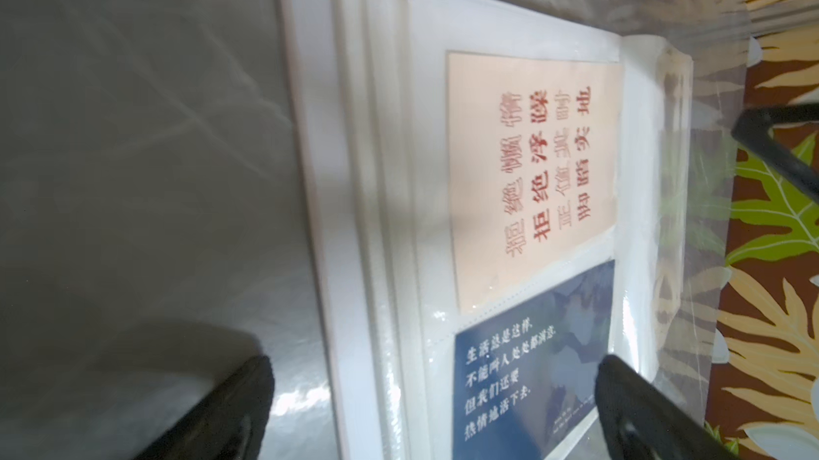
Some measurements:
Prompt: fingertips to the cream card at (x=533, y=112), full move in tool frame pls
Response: right by 2.0 inches, then up by 1.8 inches, then forward by 3.9 inches

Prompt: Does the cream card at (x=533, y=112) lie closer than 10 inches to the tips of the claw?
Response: yes

